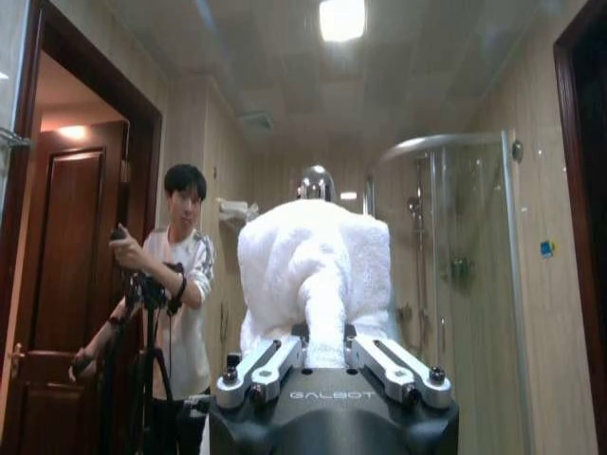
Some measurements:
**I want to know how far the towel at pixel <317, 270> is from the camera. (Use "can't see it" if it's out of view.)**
0.7ft

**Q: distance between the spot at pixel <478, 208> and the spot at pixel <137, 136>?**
7.5ft

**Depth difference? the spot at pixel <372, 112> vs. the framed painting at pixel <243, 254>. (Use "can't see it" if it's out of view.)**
can't see it

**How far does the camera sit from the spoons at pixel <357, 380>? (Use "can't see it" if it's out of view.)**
can't see it

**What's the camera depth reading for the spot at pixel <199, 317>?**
5.0ft

